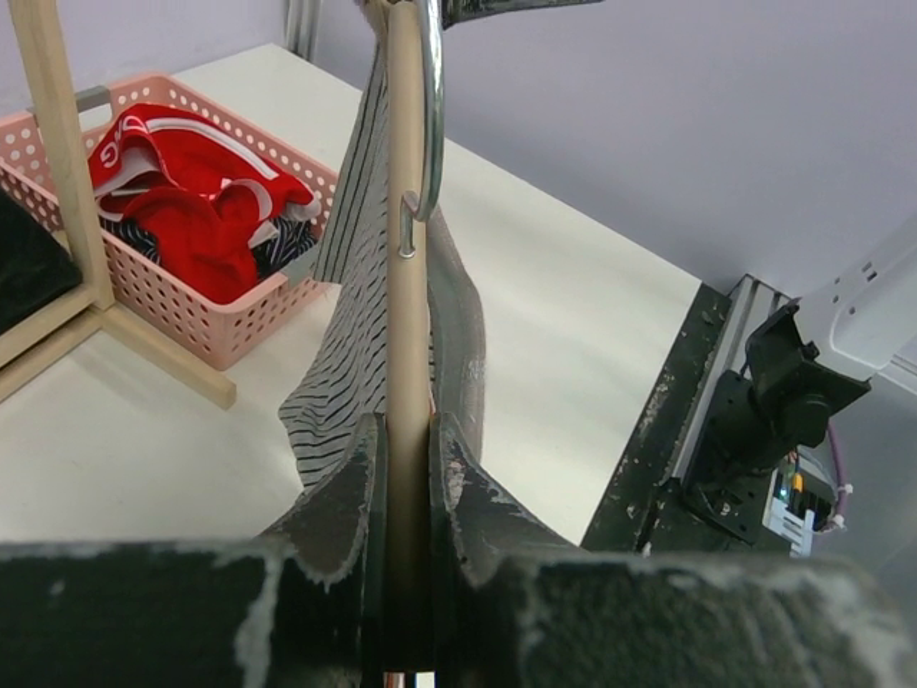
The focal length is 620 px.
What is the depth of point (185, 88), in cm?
62.5
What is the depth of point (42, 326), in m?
0.445
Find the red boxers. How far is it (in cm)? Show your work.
Pixel: (191, 188)
Edges: (104, 135), (262, 245)
Apparent size = sqrt((262 - 104)^2 + (245 - 135)^2) = 193 px
Real size: about 15.5 cm
Depth = focal length * real size / apparent size = 620 * 15.5 / 193 = 49.8 cm
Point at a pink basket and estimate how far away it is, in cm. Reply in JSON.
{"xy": [211, 323], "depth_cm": 45.3}
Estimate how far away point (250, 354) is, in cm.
52.6
